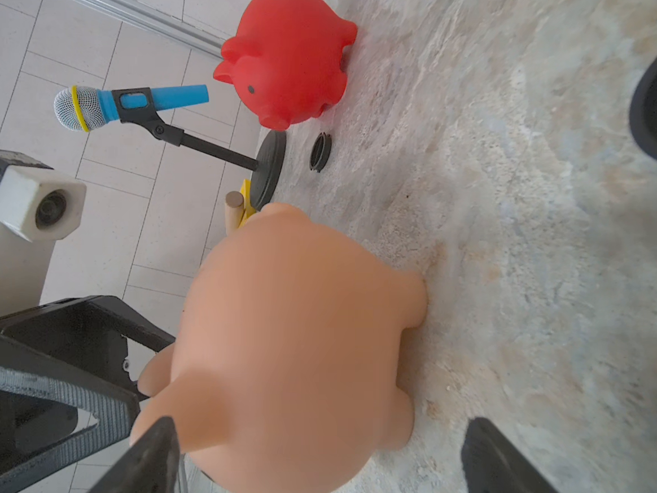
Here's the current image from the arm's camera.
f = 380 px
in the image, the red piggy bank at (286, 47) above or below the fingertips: above
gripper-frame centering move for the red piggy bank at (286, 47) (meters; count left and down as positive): [0.03, -0.06]
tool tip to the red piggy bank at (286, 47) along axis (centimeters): 30
